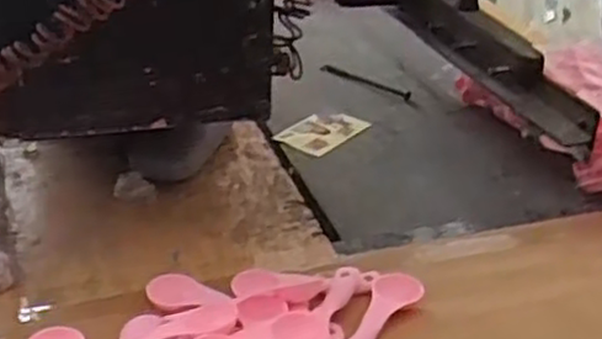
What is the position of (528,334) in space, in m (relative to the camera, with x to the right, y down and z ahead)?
(0.156, 0.113, 0.561)

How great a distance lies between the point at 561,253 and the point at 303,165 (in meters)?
0.253

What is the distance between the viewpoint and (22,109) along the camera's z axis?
569 millimetres

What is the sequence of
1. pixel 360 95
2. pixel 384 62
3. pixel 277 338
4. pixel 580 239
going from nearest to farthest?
1. pixel 277 338
2. pixel 580 239
3. pixel 360 95
4. pixel 384 62

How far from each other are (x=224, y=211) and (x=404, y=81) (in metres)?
0.356

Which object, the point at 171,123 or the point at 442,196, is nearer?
the point at 171,123

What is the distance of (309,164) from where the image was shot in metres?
0.797

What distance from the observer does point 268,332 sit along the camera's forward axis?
52.9 cm

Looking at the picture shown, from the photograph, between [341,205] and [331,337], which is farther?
[341,205]

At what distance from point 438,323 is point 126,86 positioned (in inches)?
10.86

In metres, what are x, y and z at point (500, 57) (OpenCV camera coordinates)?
(0.185, -0.104, 0.776)

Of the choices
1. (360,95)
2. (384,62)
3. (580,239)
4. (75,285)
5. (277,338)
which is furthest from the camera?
(384,62)

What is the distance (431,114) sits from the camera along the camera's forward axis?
89.9cm

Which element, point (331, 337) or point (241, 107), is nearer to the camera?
point (331, 337)

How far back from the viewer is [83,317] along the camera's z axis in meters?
0.575

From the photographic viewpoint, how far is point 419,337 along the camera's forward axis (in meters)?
0.559

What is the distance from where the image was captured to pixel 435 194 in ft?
2.468

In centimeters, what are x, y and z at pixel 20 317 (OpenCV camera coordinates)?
(-19.7, 10.4, 57.3)

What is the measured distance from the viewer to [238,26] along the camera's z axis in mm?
595

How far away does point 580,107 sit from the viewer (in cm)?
71.0

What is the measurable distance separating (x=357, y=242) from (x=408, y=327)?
0.127 meters

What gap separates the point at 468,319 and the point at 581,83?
0.299m

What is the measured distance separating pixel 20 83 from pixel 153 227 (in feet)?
0.594
